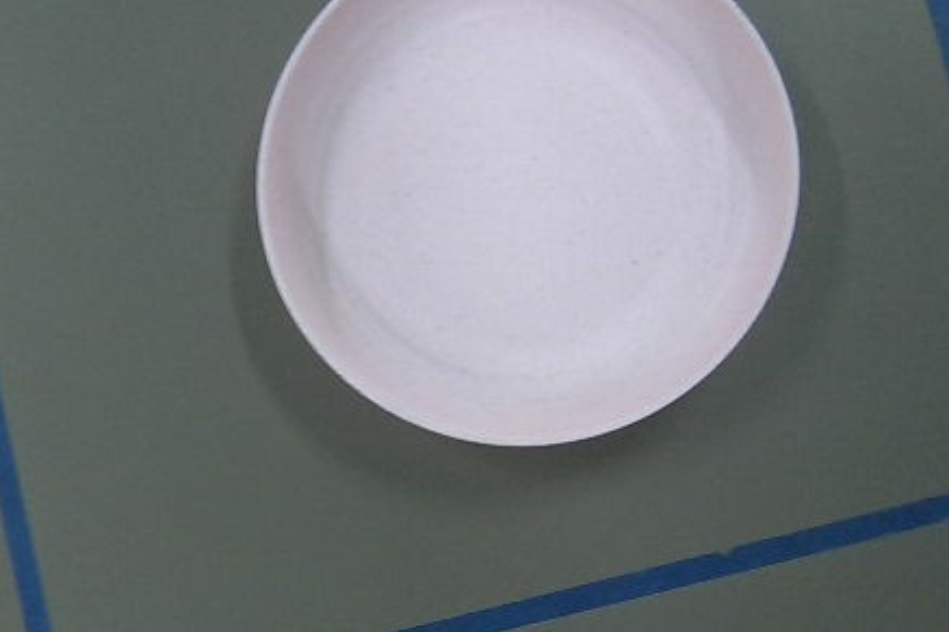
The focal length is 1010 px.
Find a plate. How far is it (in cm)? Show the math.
Location: (531, 139)
Edges: (258, 179), (798, 179)
Size in pixels = 798 - 258 = 540 px
True size ≈ 21.1 cm
Distance = focal length · true size / size in pixels = 1010 · 21.1 / 540 = 39.5 cm
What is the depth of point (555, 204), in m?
0.403
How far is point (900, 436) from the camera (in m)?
0.393
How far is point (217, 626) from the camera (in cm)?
40.6
